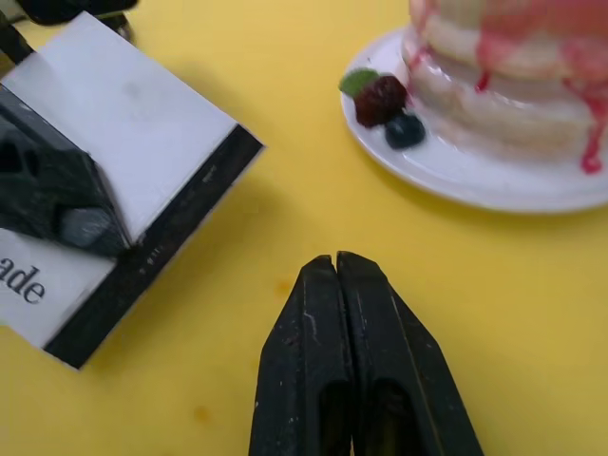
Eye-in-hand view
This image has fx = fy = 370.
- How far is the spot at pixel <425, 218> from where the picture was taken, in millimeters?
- 130 millimeters
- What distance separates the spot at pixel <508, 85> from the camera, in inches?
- 4.4 inches
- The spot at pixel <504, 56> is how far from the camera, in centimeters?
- 10.5 centimeters
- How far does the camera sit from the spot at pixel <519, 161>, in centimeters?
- 12.2 centimeters
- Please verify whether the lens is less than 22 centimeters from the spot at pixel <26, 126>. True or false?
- True
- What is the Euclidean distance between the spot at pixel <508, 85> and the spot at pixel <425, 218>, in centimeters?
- 4.8 centimeters
